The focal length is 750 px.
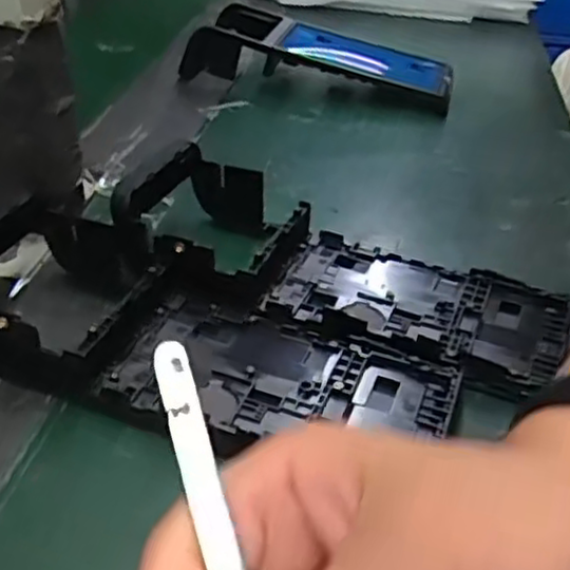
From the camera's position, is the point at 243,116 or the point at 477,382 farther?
the point at 243,116

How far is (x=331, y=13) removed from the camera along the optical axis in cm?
79.9

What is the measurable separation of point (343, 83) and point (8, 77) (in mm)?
303

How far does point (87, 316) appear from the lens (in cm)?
35.3

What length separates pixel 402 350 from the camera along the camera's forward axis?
0.322 m

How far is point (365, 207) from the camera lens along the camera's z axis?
1.452 ft

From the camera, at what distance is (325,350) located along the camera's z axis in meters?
0.327

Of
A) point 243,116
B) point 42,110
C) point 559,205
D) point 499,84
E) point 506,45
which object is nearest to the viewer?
point 42,110

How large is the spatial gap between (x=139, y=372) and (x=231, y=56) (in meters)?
0.350

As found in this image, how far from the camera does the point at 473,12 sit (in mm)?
791

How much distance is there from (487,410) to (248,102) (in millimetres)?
333

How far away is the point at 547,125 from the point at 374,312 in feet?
0.978

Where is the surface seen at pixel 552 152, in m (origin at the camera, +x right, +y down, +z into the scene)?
(0.184, -0.092, 0.522)

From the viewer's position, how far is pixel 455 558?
14.7 centimetres

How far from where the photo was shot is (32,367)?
11.82 inches

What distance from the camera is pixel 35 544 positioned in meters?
0.246

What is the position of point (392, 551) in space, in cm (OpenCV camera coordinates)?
(2.0, 5.1, 14.7)

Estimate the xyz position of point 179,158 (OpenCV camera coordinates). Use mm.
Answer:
(-55, -66, 385)

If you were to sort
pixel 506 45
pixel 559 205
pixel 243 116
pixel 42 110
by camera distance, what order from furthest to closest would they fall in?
pixel 506 45 > pixel 243 116 > pixel 559 205 > pixel 42 110

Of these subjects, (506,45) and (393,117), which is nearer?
(393,117)

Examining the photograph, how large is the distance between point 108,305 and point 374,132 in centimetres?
26.0

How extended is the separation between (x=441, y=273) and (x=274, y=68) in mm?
271

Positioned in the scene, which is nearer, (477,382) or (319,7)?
(477,382)
